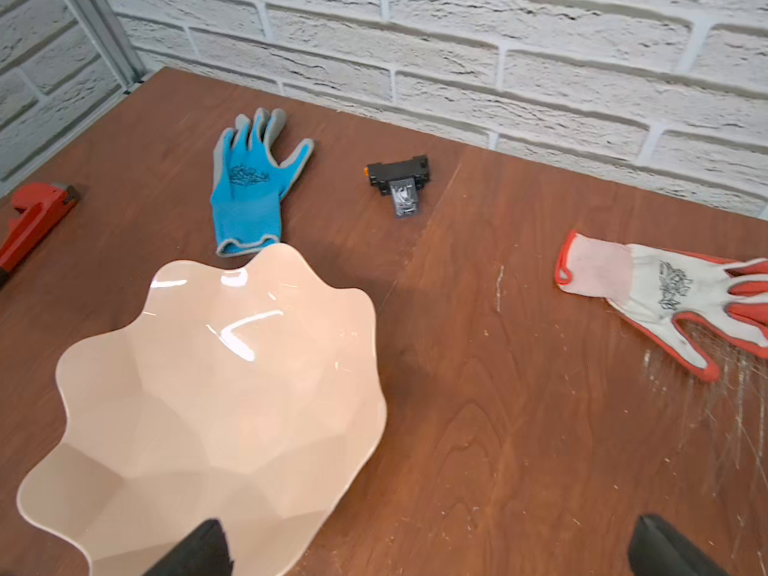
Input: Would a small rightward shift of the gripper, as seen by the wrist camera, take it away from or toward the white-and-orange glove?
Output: toward
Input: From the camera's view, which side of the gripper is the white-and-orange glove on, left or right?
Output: right
